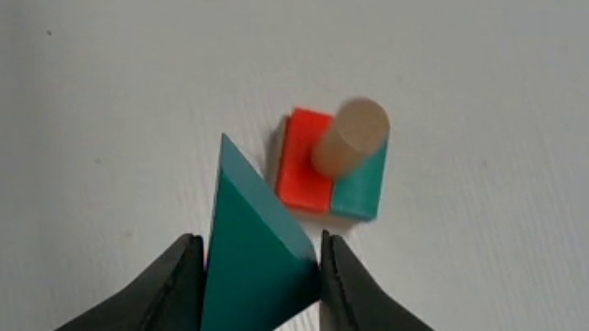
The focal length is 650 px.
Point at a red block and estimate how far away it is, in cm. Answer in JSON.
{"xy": [301, 189], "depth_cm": 31.9}
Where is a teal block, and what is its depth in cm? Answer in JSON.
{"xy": [262, 277], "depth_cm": 13.2}
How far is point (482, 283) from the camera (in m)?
0.362
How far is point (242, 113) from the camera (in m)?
0.361
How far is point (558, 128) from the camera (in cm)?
40.0
